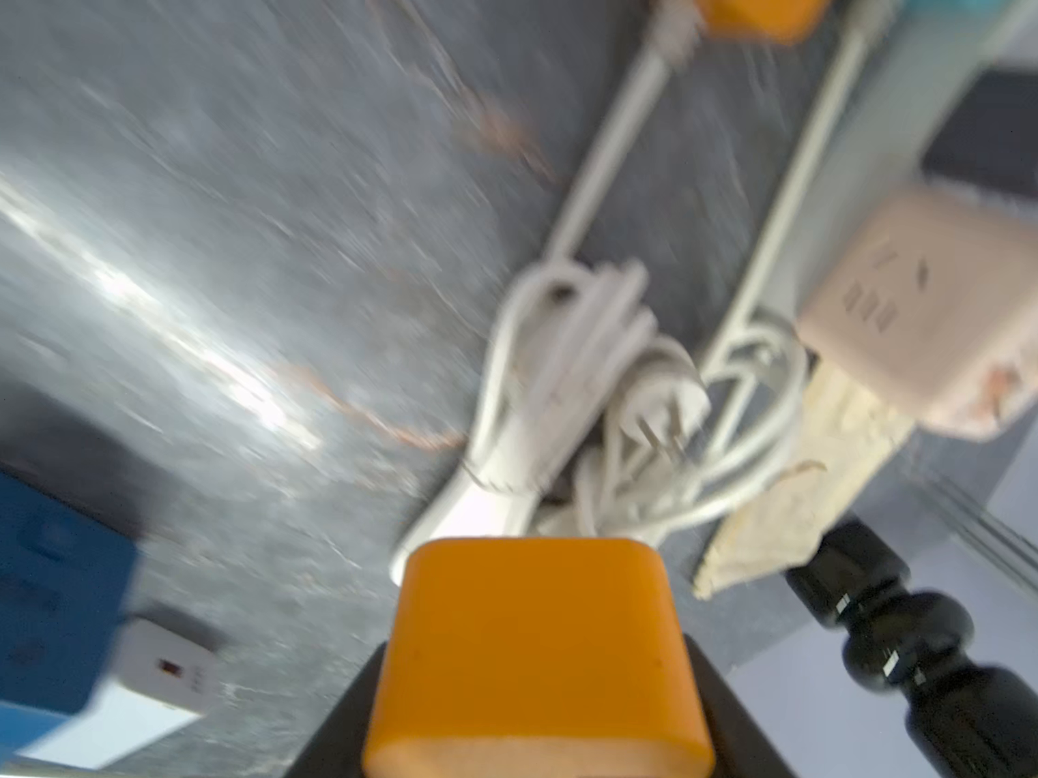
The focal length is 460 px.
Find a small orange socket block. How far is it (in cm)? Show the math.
Location: (538, 711)
Endpoints: (380, 678), (693, 678)
Apparent span = 693 − 380 = 313 px
Real span ≈ 4.5 cm
Distance from the camera = focal length × real span ÷ apparent span = 460 × 4.5 ÷ 313 = 6.6 cm
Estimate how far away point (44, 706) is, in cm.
12.6
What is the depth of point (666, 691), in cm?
6.4
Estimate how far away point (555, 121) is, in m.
0.141
